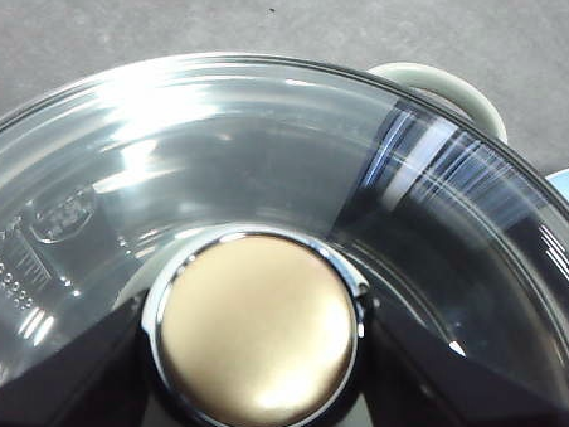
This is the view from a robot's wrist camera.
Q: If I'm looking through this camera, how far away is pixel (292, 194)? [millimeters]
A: Approx. 189 millimeters.
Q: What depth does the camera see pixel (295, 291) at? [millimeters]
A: Approx. 110 millimeters.
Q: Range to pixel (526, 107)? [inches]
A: Approx. 15.7 inches.
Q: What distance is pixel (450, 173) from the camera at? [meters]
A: Approx. 0.178 meters.
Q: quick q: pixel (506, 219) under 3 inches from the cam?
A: Nope.
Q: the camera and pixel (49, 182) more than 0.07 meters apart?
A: Yep.
